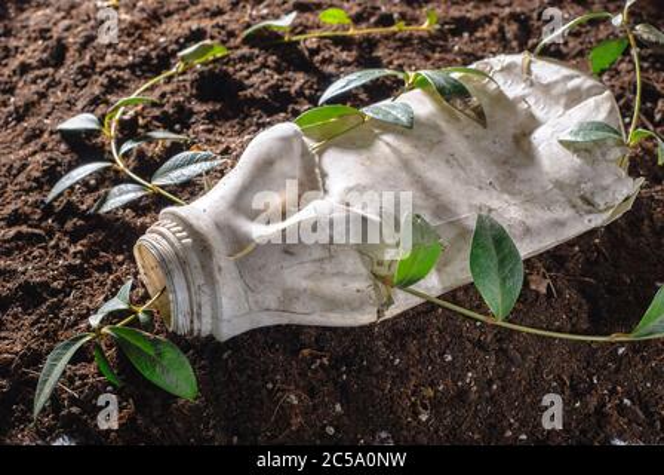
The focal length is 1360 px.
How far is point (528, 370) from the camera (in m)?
0.518
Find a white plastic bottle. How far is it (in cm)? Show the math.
Pixel: (380, 166)
Edge pixels: (148, 287), (620, 122)
Span in the image = sqrt((620 - 148)^2 + (287 - 122)^2) = 500 px
True span: about 18.3 cm
Depth = focal length * true span / span in the image = 1360 * 18.3 / 500 = 49.8 cm
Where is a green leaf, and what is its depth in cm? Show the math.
Pixel: (495, 266)
Edge pixels: (485, 215), (504, 316)
Span in the image = sqrt((504 - 485)^2 + (316 - 215)^2) = 103 px
True span: about 3.6 cm
Depth = focal length * true span / span in the image = 1360 * 3.6 / 103 = 47.5 cm
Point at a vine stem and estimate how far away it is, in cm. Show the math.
Pixel: (520, 327)
Edge pixels: (399, 288), (657, 336)
Span in the image = sqrt((657 - 399)^2 + (336 - 288)^2) = 262 px
True span: about 9.7 cm
Depth = focal length * true span / span in the image = 1360 * 9.7 / 262 = 50.4 cm
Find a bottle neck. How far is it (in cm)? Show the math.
Pixel: (171, 275)
Edge pixels: (157, 221), (188, 334)
Span in the image = sqrt((188 - 157)^2 + (334 - 221)^2) = 117 px
True span: about 4.1 cm
Depth = focal length * true span / span in the image = 1360 * 4.1 / 117 = 47.7 cm
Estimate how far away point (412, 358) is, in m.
0.513
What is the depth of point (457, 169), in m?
0.511
